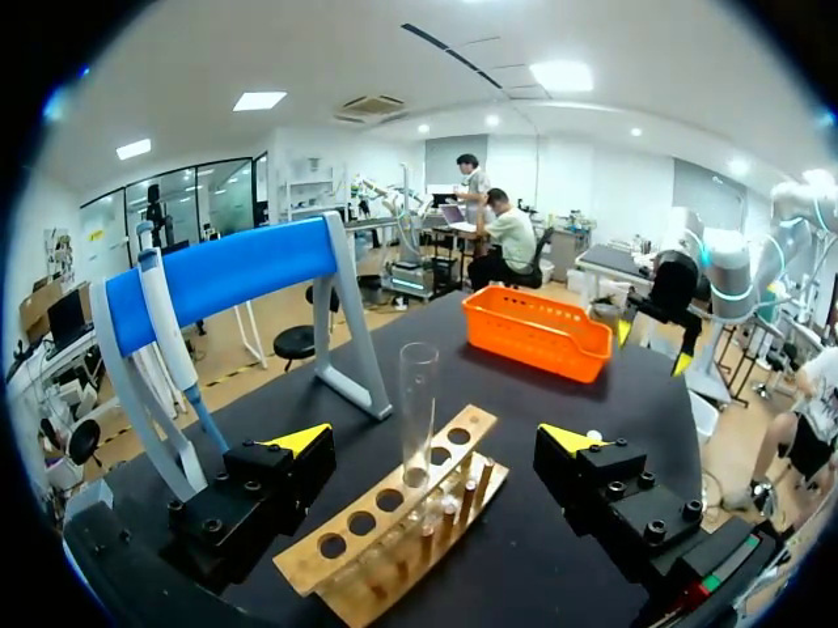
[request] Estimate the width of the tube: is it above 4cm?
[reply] No
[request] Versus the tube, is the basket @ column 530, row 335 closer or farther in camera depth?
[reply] Farther
